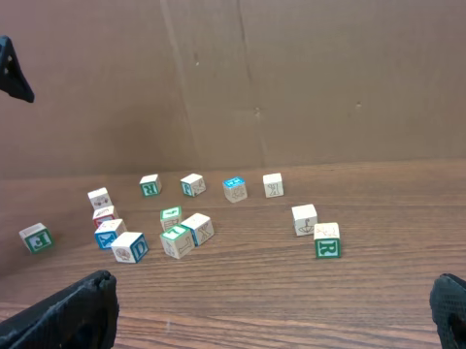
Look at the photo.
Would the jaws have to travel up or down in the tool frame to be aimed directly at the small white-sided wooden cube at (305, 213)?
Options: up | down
down

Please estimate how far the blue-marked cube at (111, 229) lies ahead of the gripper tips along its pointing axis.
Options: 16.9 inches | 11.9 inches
11.9 inches

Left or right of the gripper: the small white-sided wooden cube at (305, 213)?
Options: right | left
right

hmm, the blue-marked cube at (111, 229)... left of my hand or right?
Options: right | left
left

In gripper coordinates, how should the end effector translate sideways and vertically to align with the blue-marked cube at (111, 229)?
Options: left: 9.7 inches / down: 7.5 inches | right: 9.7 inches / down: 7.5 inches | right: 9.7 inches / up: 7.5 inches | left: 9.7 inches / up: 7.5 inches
left: 9.7 inches / down: 7.5 inches

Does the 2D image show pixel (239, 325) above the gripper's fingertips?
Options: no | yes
no

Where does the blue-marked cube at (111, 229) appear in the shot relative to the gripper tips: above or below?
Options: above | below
above

